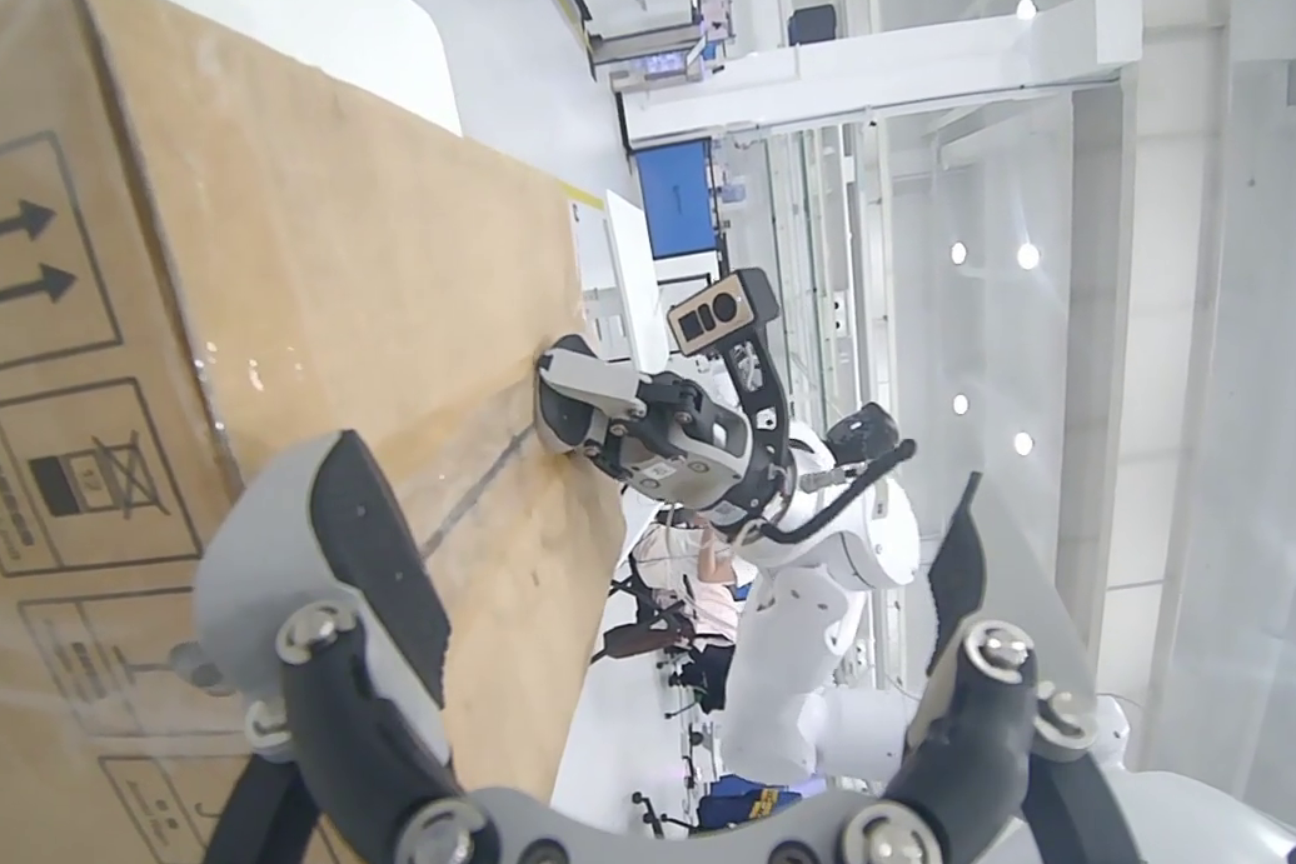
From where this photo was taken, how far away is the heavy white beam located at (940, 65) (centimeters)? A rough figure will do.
approximately 445 centimeters
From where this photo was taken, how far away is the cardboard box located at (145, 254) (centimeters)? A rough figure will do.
approximately 9 centimeters
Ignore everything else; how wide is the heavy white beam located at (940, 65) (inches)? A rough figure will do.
approximately 23 inches
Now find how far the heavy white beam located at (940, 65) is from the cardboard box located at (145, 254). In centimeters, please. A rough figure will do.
approximately 566 centimeters
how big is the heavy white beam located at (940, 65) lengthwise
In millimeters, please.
approximately 3885 millimeters
